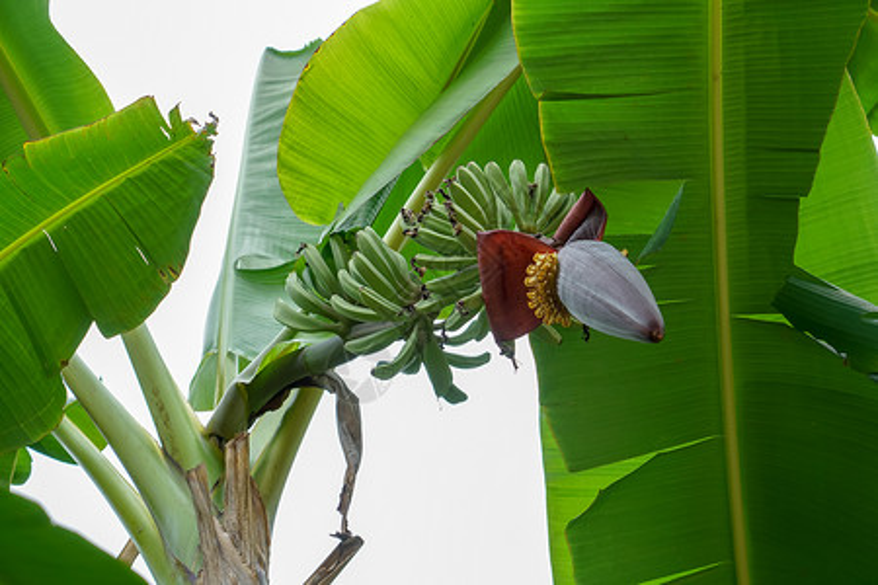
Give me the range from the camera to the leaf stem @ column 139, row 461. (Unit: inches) Roughly 94.1 inches from the viewpoint.
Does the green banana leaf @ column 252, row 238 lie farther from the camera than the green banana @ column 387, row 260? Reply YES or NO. YES
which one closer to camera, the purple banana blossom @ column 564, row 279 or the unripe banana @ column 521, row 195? Pretty sure it's the purple banana blossom.
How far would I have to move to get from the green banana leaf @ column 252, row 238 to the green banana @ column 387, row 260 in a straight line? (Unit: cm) Close to 78.7 centimetres.
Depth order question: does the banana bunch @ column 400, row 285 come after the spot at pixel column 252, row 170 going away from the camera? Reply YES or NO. NO
